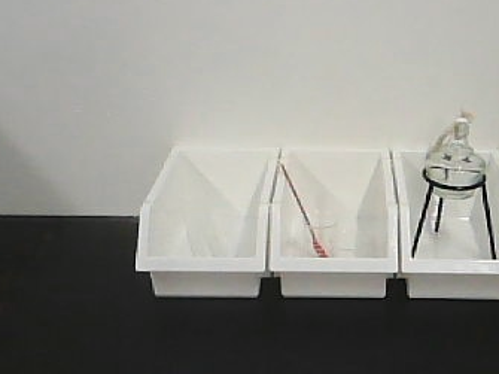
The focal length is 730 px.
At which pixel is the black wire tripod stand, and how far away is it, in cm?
(493, 248), 99.4 cm
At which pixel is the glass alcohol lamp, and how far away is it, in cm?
(459, 170), 94.7 cm
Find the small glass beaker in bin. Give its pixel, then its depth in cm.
(322, 228), 104.4 cm
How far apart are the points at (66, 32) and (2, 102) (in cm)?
14.7
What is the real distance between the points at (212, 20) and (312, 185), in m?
0.272
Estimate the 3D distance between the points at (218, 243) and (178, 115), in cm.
19.0
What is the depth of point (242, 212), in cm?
108.4
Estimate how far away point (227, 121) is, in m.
1.041
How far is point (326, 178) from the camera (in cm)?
106.3
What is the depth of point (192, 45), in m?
0.994
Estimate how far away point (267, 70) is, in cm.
101.1
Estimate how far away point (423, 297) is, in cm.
90.0
